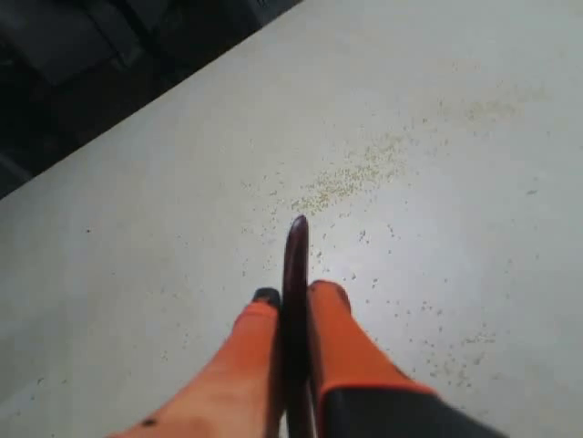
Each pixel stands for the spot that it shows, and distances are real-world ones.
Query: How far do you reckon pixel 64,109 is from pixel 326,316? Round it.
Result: Just about 158 centimetres.
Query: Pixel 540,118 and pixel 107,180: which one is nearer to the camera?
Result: Pixel 540,118, it seems.
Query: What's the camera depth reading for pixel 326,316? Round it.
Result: About 10 centimetres from the camera.
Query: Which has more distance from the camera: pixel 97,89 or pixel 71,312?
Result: Looks like pixel 97,89.
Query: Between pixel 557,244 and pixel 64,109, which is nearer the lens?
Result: Closer: pixel 557,244
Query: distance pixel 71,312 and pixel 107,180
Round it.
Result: Around 19 centimetres, point to point.
